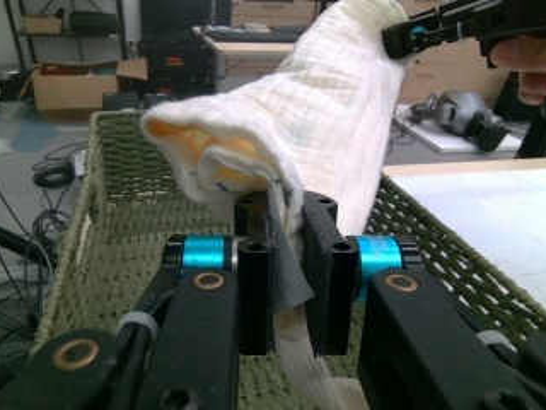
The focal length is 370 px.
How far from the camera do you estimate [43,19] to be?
7.866 ft

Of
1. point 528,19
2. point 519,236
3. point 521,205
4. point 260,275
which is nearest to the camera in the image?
point 260,275

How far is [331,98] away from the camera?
0.224 metres

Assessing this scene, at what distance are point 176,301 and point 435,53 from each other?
3.340 meters

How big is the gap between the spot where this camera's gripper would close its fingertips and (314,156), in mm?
83

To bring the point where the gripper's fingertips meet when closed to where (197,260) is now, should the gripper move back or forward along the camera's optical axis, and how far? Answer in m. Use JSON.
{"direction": "back", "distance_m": 0.032}

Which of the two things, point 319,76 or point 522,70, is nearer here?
point 319,76

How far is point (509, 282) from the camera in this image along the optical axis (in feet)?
0.753

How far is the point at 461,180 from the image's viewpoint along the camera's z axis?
621mm

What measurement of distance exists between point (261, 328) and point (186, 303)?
0.024 metres

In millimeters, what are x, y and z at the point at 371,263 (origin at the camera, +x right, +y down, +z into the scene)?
(21, 13, 82)

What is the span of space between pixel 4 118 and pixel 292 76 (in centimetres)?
275.6

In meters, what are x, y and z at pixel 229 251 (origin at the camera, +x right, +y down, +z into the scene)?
(-0.010, 0.011, 0.084)

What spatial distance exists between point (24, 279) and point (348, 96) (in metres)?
1.403

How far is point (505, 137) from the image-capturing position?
2.560 m

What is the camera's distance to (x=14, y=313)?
3.847 ft

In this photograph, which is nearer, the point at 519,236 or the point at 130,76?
the point at 519,236

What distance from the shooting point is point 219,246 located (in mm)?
84

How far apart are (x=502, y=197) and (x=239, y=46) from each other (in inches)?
48.40

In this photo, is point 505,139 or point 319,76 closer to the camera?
point 319,76

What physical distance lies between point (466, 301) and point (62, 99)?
8.448 feet

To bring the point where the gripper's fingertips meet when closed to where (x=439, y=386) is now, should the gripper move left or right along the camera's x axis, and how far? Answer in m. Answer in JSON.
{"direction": "right", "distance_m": 0.020}

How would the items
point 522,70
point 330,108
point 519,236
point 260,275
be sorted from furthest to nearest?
point 519,236 > point 522,70 > point 330,108 > point 260,275

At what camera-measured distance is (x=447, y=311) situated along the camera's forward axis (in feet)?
0.210

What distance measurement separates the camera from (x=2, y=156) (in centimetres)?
188.2

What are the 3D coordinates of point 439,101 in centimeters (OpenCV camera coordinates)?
(115.9, -72.4, 267.7)

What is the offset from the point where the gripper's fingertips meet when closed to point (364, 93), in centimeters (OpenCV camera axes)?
(5.6, -7.8, 12.3)
